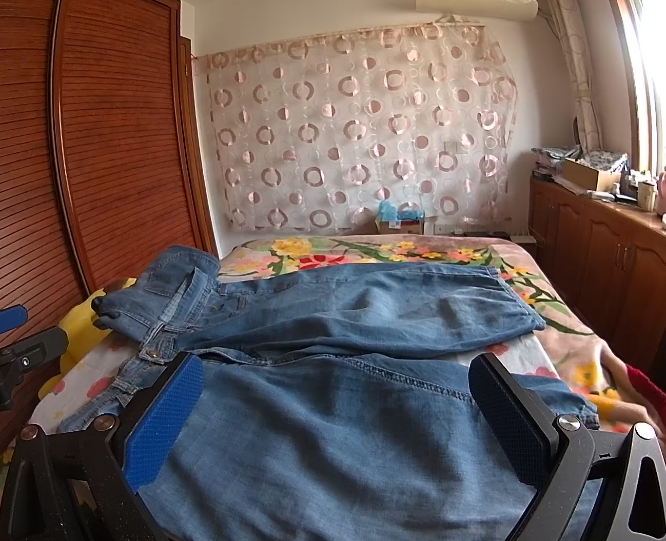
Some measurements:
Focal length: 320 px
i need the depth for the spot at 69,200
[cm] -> ~77.7 centimeters
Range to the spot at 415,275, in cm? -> ~41.1 centimeters
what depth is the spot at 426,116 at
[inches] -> ~77.5 inches
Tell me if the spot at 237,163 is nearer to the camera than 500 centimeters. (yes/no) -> Yes
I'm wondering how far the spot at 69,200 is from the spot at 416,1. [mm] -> ~2189 millimeters
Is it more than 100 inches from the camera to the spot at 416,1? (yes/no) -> No
